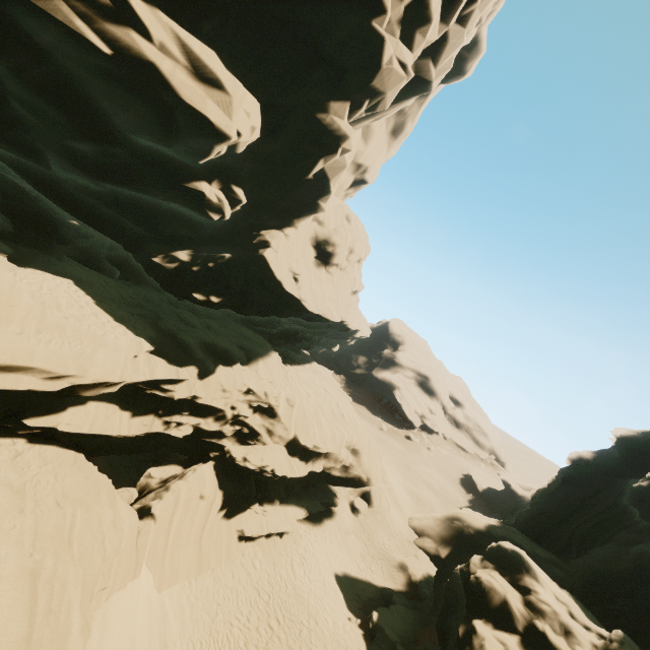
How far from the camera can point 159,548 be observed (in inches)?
539

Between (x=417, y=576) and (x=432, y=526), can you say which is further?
(x=417, y=576)

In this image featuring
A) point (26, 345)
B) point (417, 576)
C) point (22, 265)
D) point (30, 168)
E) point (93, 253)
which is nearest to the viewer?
point (26, 345)

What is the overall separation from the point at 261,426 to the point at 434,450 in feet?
160

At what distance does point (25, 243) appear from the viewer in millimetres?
15430

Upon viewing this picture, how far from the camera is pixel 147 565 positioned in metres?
13.1

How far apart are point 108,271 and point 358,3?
127ft

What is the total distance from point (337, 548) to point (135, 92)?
91.7ft

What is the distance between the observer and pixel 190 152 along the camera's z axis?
13.1m

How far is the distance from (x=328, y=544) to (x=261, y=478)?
7513 millimetres

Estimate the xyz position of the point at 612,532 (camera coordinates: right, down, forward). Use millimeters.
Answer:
(15878, 11453, 17922)

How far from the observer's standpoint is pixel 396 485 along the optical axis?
39.2m

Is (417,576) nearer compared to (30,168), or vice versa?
(30,168)

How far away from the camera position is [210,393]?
16.8m

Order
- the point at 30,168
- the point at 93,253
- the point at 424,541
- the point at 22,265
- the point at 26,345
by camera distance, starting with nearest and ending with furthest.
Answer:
the point at 26,345 < the point at 22,265 < the point at 30,168 < the point at 424,541 < the point at 93,253

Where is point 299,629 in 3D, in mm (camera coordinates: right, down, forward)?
(-1237, 14529, 15523)

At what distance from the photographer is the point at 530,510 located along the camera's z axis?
76.4ft

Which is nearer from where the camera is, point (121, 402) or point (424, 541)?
point (121, 402)

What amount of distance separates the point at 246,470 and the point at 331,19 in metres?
21.7

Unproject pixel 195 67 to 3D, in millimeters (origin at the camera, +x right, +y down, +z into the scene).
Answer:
(-4258, -8467, 10688)

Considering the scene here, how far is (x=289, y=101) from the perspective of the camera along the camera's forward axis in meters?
14.9

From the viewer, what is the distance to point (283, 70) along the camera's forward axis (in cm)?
1382

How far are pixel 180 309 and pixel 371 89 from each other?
17373 mm
